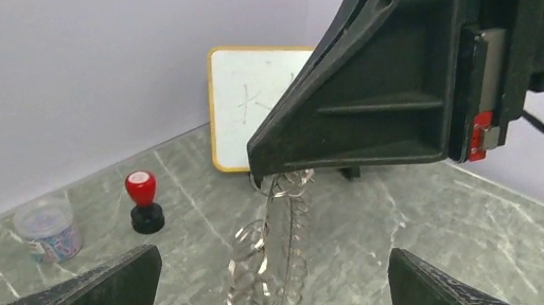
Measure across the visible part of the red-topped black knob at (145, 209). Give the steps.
Physical span ≈ 8.1 cm
Edge pixels: (139, 170), (150, 233)
Span in the image = √((150 - 139)² + (233 - 170)²) = 64 px
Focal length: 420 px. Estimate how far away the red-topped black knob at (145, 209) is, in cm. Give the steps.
Depth = focal length × physical span / span in the image = 420 × 8.1 / 64 = 53.2 cm
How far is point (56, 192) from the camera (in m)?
0.59
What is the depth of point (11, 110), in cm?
51.5
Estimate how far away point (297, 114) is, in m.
0.17
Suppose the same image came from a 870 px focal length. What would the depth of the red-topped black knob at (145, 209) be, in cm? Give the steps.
Depth = focal length × physical span / span in the image = 870 × 8.1 / 64 = 110.1 cm
